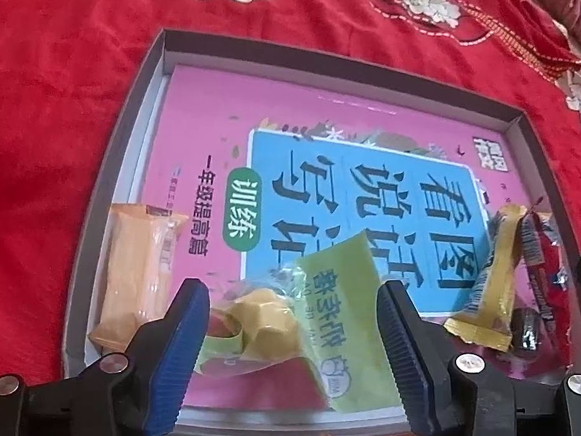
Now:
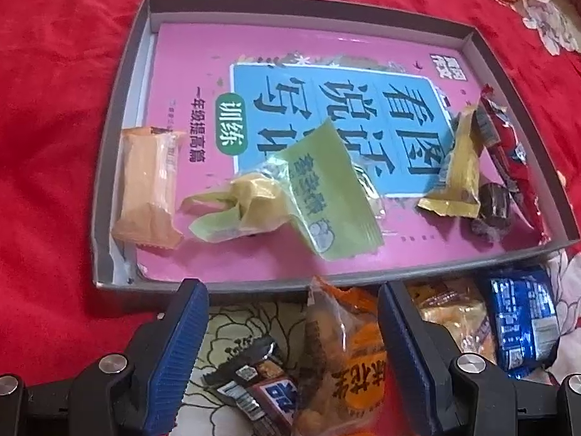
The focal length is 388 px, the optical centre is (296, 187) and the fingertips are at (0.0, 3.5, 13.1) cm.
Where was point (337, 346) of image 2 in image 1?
out of view
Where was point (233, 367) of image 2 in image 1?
out of view
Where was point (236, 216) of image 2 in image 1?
[238, 345]
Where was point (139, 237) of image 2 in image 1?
[120, 347]
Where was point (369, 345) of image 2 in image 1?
out of view
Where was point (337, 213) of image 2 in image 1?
[358, 354]
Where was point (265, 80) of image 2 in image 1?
[288, 156]
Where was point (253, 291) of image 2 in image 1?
out of view
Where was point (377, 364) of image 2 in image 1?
out of view
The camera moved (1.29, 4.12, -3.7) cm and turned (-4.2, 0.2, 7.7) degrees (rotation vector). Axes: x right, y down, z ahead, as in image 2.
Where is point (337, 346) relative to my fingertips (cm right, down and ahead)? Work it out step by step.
Match in image 1: out of view, so can't triangulate
Depth ≈ 15.1 cm
Right of the camera ≈ 1.7 cm
Down from the camera ≈ 6.6 cm
From the fingertips = (right, down, depth) − fingertips = (1.7, 6.6, 15.1) − (0.0, 3.5, 13.1) = (1.7, 3.1, 2.0) cm
Between the fingers? no
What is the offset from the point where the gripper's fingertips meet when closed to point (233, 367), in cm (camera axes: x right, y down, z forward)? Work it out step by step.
Match in image 1: out of view, so can't triangulate
Depth ≈ 17.6 cm
Right of the camera ≈ -3.1 cm
Down from the camera ≈ 8.9 cm
From the fingertips = (right, down, depth) − fingertips = (-3.1, 8.9, 17.6) − (0.0, 3.5, 13.1) = (-3.1, 5.4, 4.5) cm
Between the fingers? no
